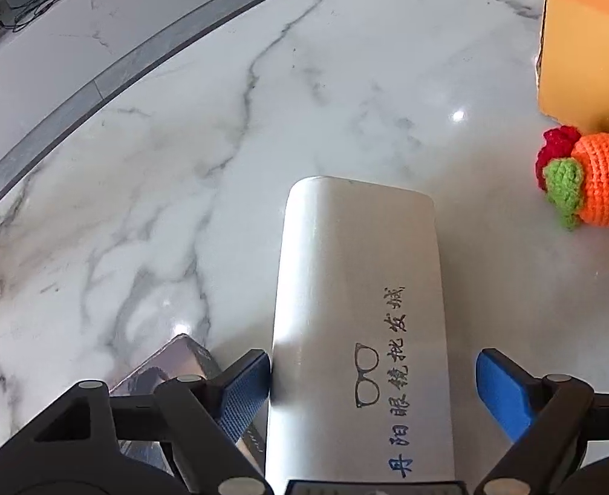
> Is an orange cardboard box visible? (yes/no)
yes
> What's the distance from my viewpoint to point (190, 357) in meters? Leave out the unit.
0.173
